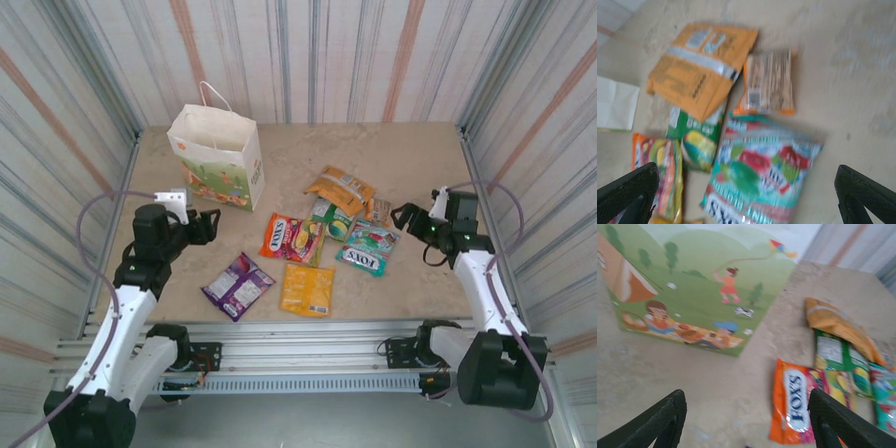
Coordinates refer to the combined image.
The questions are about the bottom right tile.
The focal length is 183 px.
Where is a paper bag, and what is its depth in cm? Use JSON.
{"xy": [699, 294], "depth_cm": 21.0}
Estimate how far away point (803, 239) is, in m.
0.159
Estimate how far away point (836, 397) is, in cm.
31.5
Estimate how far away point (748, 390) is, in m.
0.311
